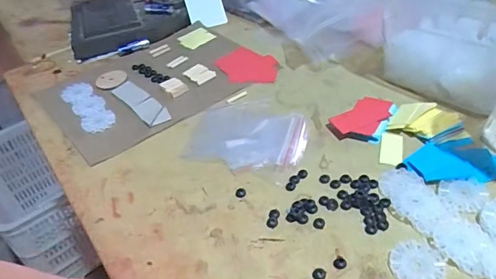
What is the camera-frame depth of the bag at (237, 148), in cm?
46.5
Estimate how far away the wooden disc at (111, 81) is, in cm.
57.7
